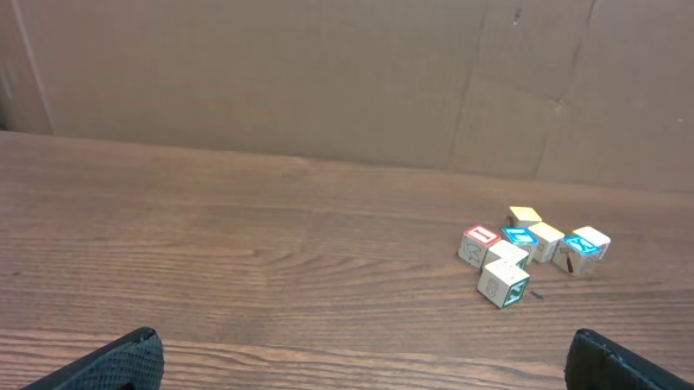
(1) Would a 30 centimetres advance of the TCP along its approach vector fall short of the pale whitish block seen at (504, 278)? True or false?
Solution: False
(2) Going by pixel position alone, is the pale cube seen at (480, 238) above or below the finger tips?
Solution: Above
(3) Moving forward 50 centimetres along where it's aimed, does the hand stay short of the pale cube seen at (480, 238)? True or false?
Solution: False
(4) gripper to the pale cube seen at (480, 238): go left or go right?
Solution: Right
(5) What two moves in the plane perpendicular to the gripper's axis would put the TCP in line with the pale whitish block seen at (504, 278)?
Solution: Right by 13.1 centimetres, down by 13.4 centimetres
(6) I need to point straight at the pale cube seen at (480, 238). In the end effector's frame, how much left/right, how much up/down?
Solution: Right by 12.7 centimetres, down by 12.8 centimetres
